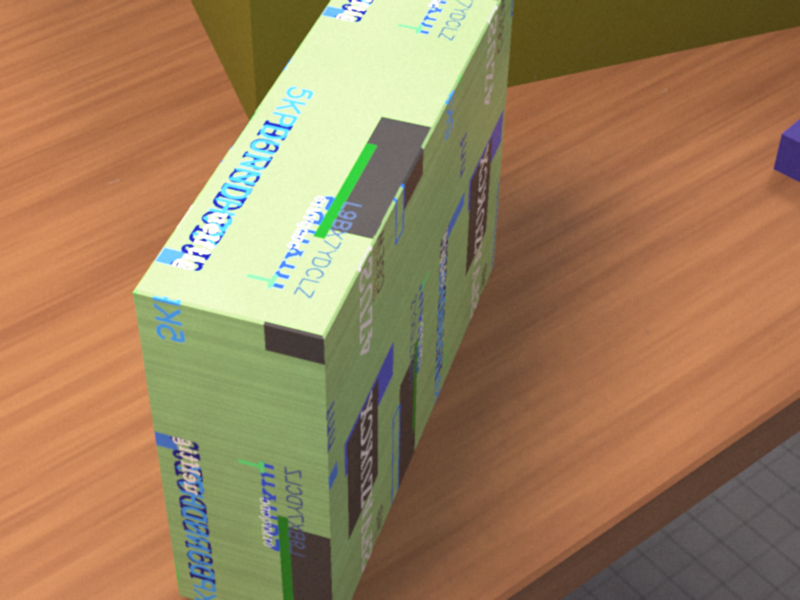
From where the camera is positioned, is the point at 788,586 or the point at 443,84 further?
the point at 788,586

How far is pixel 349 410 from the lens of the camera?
452 millimetres

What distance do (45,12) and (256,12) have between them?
0.179 meters

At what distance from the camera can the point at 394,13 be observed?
20.58 inches

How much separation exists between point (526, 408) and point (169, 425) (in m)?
0.179

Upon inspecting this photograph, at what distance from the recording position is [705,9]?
2.482 feet

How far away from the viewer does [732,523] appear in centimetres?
167.2

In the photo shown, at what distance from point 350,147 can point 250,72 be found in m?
0.239

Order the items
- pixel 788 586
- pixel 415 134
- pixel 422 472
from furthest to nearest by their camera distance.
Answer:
1. pixel 788 586
2. pixel 422 472
3. pixel 415 134

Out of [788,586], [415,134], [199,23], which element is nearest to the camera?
[415,134]

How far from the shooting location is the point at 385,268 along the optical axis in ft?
1.493

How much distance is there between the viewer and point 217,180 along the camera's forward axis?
454 mm

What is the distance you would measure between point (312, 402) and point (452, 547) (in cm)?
13.4

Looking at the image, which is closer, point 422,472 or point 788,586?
point 422,472

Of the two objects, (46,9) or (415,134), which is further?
(46,9)

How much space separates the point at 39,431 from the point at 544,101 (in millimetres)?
306

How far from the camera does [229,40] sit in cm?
72.2

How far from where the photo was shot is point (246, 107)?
0.721 m

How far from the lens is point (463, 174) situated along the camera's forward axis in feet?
1.762

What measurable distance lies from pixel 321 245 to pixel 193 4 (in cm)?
39.8

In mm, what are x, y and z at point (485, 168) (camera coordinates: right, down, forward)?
(33, -51, 576)

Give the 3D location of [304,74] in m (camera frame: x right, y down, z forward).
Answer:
(-0.032, -0.076, 0.495)

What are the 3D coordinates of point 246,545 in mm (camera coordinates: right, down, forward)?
(-50, 81, 485)
